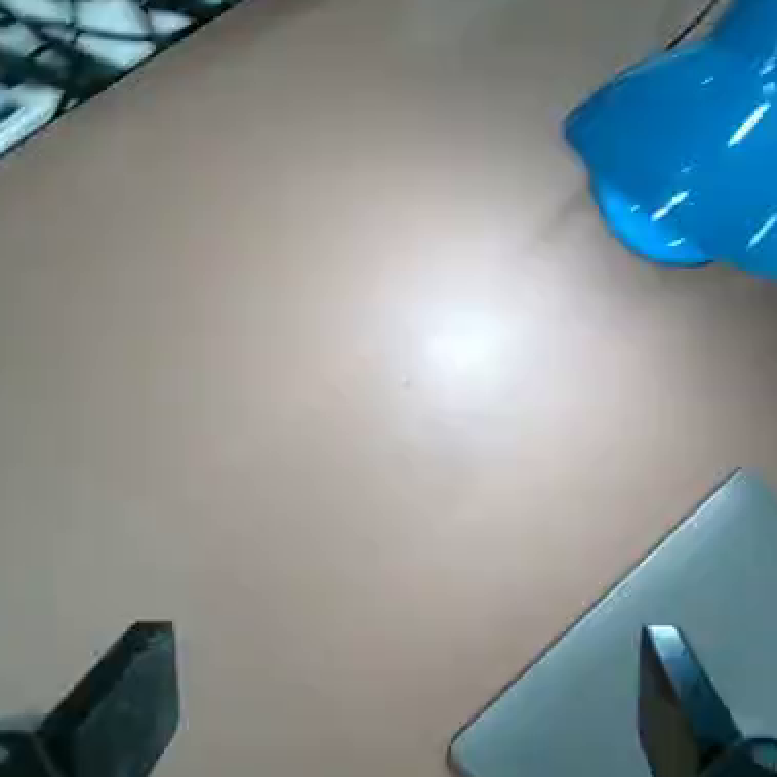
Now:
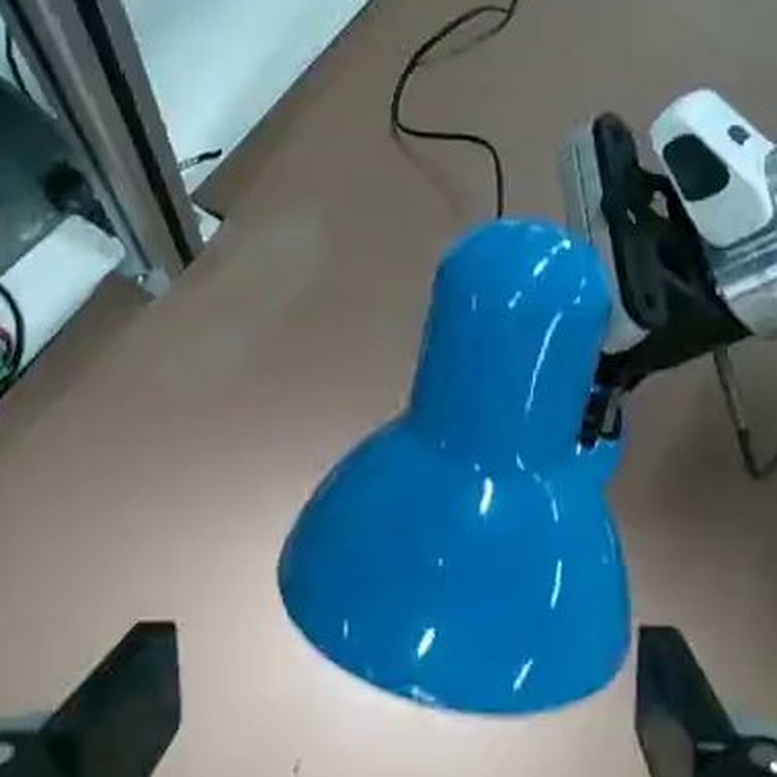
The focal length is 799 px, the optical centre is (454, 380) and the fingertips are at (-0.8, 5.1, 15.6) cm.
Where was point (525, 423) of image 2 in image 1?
out of view
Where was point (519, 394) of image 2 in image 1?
out of view
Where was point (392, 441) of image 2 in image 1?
[697, 49]
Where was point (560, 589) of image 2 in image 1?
out of view
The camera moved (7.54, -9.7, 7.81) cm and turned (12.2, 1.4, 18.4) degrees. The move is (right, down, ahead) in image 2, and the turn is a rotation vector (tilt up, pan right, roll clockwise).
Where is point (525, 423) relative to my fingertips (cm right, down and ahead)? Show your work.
Match in image 1: out of view, so can't triangulate
Estimated depth ≈ 22.2 cm
Right of the camera = (x - centre x) * depth / focal length = (525 - 454) * 22.2 / 799 = 2.0 cm
Down from the camera = (y - centre y) * depth / focal length = (423 - 380) * 22.2 / 799 = 1.2 cm
From the fingertips = (right, down, depth) - fingertips = (2.0, 1.2, 22.2) - (-0.8, 5.1, 15.6) = (2.8, -3.9, 6.6) cm
Between the fingers? no
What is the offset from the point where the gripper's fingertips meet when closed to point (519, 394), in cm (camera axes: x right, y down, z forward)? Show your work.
Match in image 1: out of view, so can't triangulate
Estimated depth ≈ 22.0 cm
Right of the camera = (x - centre x) * depth / focal length = (519 - 454) * 22.0 / 799 = 1.8 cm
Down from the camera = (y - centre y) * depth / focal length = (394 - 380) * 22.0 / 799 = 0.4 cm
From the fingertips = (right, down, depth) - fingertips = (1.8, 0.4, 22.0) - (-0.8, 5.1, 15.6) = (2.6, -4.7, 6.4) cm
Between the fingers? no
